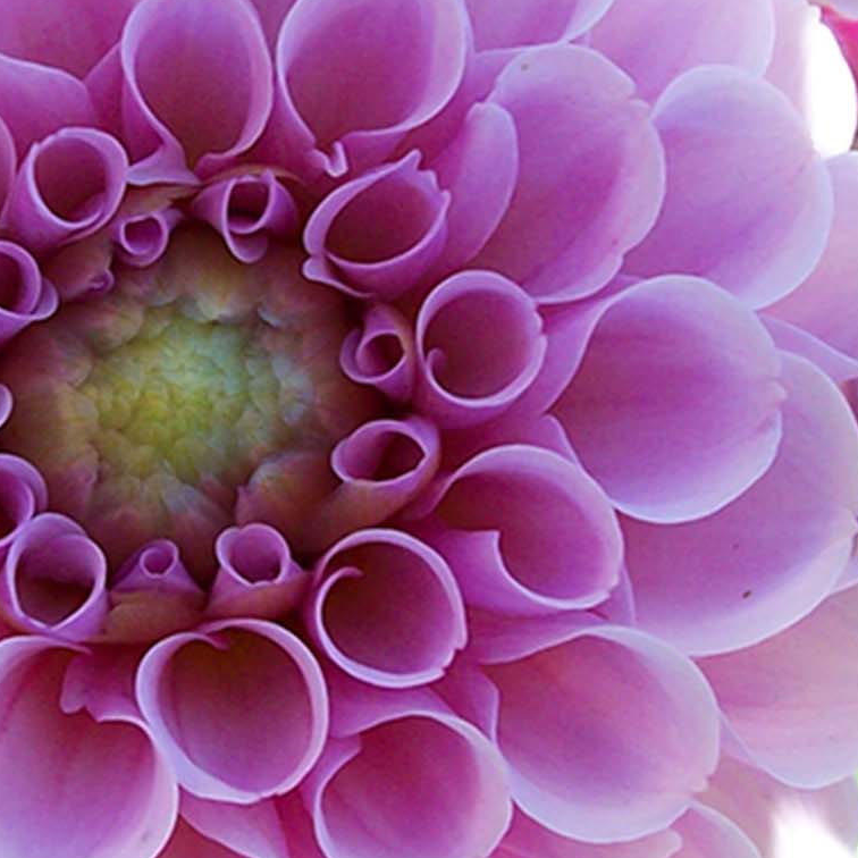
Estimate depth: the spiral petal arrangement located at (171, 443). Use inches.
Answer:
7.1
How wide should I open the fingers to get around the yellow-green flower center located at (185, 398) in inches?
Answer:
0.8
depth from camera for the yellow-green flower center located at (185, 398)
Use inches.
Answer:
7.2
